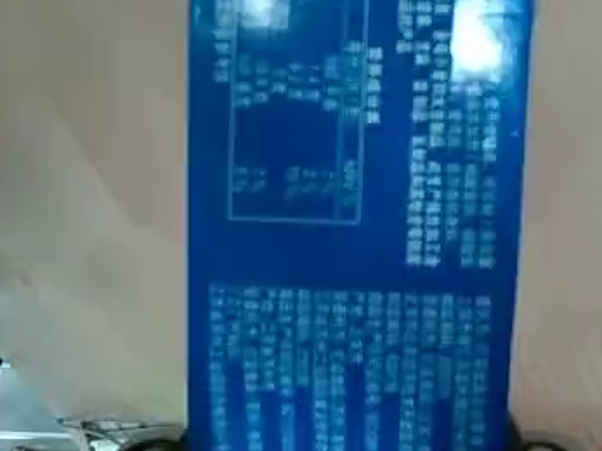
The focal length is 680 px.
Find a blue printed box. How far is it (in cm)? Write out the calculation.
Location: (361, 21)
Edges: (190, 234), (518, 239)
Size in the image = sqrt((518 - 190)^2 + (239 - 234)^2) = 328 px
True size: about 5.0 cm
Distance = focal length * true size / size in the image = 680 * 5.0 / 328 = 10.4 cm
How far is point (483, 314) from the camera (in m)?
0.101
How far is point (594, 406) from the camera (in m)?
0.670
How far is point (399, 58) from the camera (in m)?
0.096
